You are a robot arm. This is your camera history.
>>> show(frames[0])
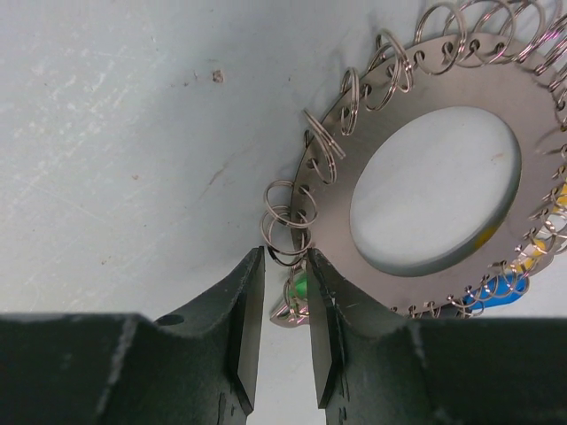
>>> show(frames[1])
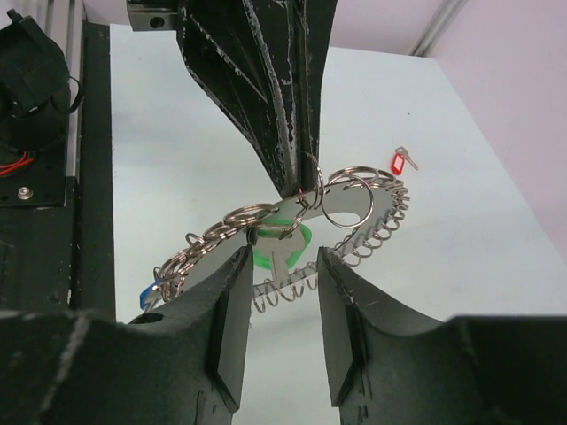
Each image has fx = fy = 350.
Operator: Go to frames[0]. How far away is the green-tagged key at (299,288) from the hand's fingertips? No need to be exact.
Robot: ~3 cm
